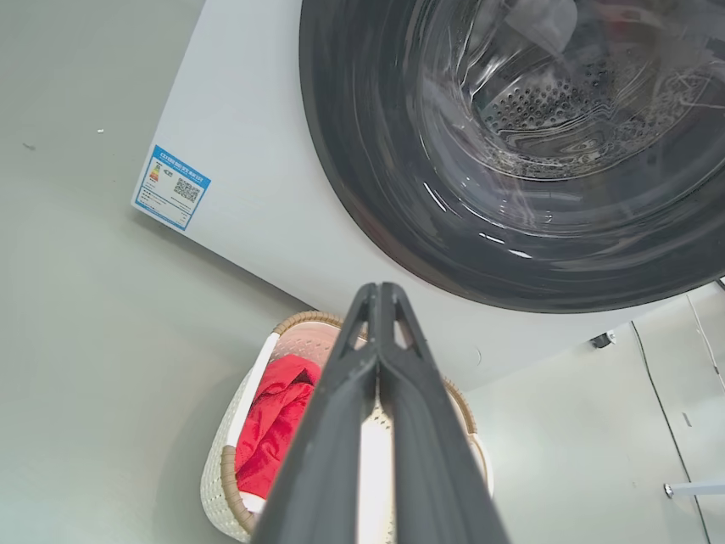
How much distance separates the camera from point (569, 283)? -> 45.7 cm
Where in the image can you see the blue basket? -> Not found
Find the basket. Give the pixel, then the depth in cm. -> (222, 485), 34.9 cm
